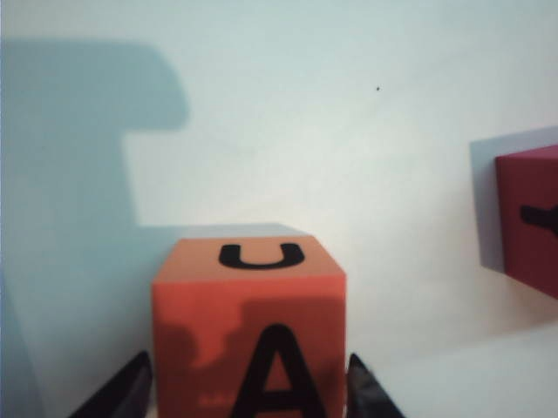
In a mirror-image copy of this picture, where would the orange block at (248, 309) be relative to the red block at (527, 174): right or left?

Right

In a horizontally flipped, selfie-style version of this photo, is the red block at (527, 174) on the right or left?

Left

